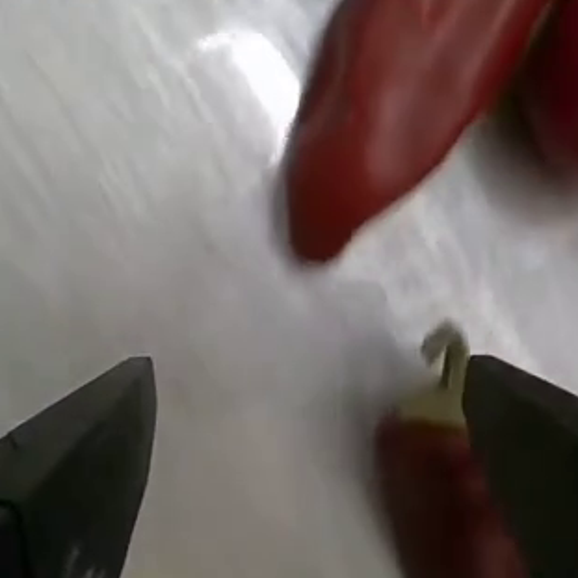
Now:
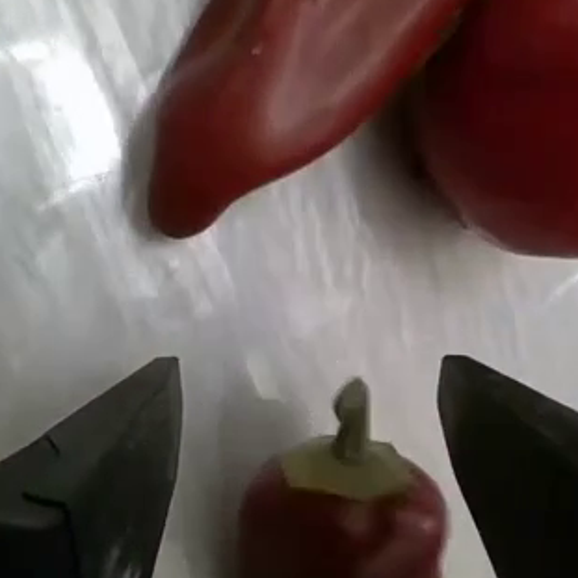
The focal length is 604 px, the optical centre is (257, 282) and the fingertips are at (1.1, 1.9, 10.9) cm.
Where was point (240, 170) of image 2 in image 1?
[359, 202]
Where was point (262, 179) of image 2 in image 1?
[380, 205]
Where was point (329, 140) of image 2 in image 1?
[433, 161]
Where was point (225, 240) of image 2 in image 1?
[365, 251]
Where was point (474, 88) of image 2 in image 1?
[574, 77]
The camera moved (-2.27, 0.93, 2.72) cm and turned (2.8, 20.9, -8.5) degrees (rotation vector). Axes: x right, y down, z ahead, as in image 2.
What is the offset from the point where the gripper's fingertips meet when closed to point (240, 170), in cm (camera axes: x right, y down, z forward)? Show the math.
Same point in image 1: (359, 202)
Lens distortion: small
Corrected for the turn = (359, 202) rotated by (-2.8, -20.9, 8.5) degrees = (146, 231)
Shift in x = 146 − 240 = -94 px
Pixels from centre = 146 − 257 = -111 px
Depth = (focal length × move right − pixels from centre × move ahead) ÷ shift = (604 × (-2.27) − (-111) × 2.72) ÷ (-94) = (-1371.08 − (-301.92)) ÷ (-94) = -1069.16 ÷ (-94) = 11.4 cm
Right of the camera = (x − centre x) × depth ÷ focal length = (240 − 257) × 11.4 ÷ 604 = -0.3 cm
Down from the camera = (y − centre y) × depth ÷ focal length = (170 − 282) × 11.4 ÷ 604 = -2.1 cm
From the fingertips = (right, down, depth) − fingertips = (-0.3, -2.1, 11.4) − (1.1, 1.9, 10.9) = (-1.4, -4.0, 0.5) cm
If I closed now, would that point be between the fingertips? no
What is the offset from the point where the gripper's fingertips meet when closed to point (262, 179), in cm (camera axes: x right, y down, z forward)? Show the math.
Same point in image 1: (380, 205)
Lens distortion: small
Corrected for the turn = (380, 205) rotated by (-2.8, -20.9, 8.5) degrees = (166, 238)
Shift in x = 166 − 262 = -96 px
Pixels from centre = 166 − 257 = -91 px
Depth = (focal length × move right − pixels from centre × move ahead) ÷ shift = (604 × (-2.27) − (-91) × 2.72) ÷ (-96) = (-1371.08 − (-247.52)) ÷ (-96) = -1123.56 ÷ (-96) = 11.7 cm
Right of the camera = (x − centre x) × depth ÷ focal length = (262 − 257) × 11.7 ÷ 604 = 0.1 cm
Down from the camera = (y − centre y) × depth ÷ focal length = (179 − 282) × 11.7 ÷ 604 = -2.0 cm
From the fingertips = (right, down, depth) − fingertips = (0.1, -2.0, 11.7) − (1.1, 1.9, 10.9) = (-1.0, -3.9, 0.8) cm
If I closed now, would that point be between the fingertips? no
